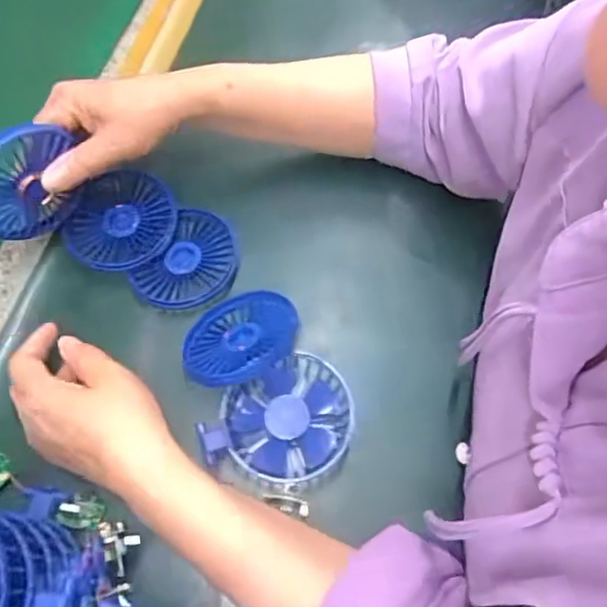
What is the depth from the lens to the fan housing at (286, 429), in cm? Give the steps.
Edges: (208, 463), (347, 385)
Physical span parallel to the image plane ≈ 11.5 cm
Span in pixels = √((347 - 208)² + (463 - 385)²) = 159 px
Focal length ≈ 590 px
Depth = focal length · physical span / span in pixels = 590 · 11.5 / 159 = 42.7 cm
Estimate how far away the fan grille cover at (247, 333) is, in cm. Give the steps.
Edges: (182, 365), (297, 312)
Physical span parallel to the image plane ≈ 9.2 cm
Span in pixels = √((297 - 182)² + (365 - 312)²) = 127 px
Depth = focal length · physical span / span in pixels = 590 · 9.2 / 127 = 42.7 cm
